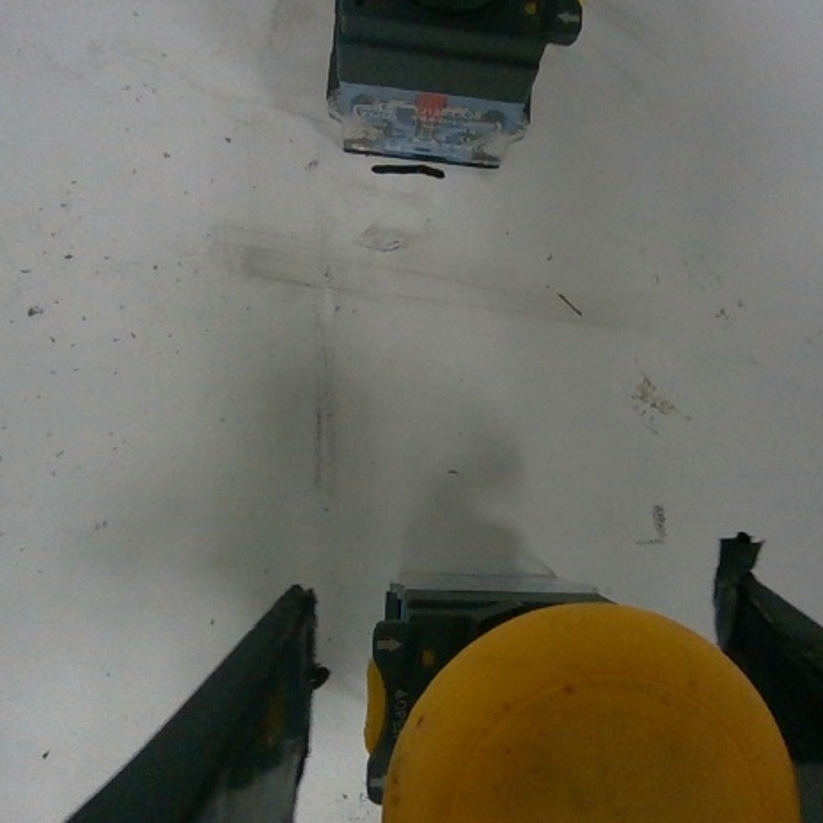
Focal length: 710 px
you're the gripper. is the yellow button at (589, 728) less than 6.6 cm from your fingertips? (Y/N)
Y
